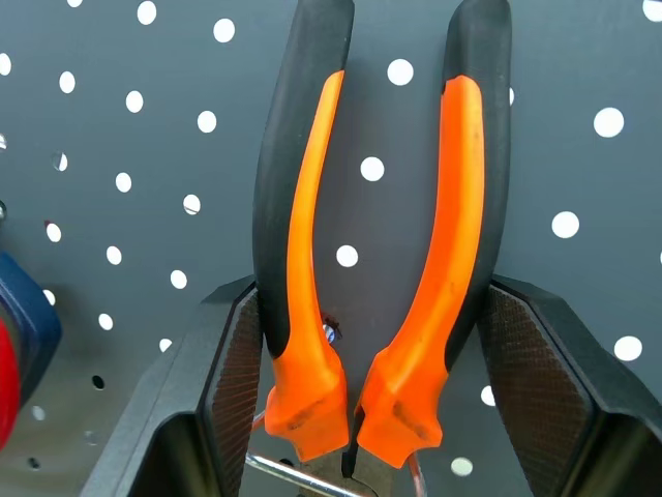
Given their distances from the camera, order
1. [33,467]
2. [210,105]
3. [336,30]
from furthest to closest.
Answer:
[33,467] > [210,105] > [336,30]

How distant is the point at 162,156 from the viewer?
0.12 meters

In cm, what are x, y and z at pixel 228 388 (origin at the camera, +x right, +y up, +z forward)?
(-1.6, -2.3, 6.7)

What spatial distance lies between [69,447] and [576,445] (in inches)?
6.53

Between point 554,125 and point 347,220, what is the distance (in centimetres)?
5.4

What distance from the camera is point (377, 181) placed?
0.10 meters

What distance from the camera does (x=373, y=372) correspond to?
92 mm

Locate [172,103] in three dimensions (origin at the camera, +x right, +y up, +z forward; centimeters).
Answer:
(-4.3, 4.1, 11.4)

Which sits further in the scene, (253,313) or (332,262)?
(332,262)

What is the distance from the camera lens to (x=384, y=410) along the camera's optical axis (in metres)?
0.09

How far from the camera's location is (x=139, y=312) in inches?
5.12

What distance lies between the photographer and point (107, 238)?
128mm

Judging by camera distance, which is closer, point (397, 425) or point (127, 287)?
point (397, 425)

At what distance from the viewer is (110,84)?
4.66 inches

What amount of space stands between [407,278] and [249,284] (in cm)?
4.3

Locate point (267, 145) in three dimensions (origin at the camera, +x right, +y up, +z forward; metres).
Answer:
(-0.011, 0.020, 0.080)

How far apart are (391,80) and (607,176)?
56 millimetres

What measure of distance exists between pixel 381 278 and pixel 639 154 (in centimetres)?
6.7

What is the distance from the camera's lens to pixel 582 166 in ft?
0.31

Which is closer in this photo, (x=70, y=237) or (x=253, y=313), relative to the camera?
(x=253, y=313)

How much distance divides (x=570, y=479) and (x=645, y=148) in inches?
2.95

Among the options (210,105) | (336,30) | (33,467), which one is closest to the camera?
(336,30)

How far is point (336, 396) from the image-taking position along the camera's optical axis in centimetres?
9.0
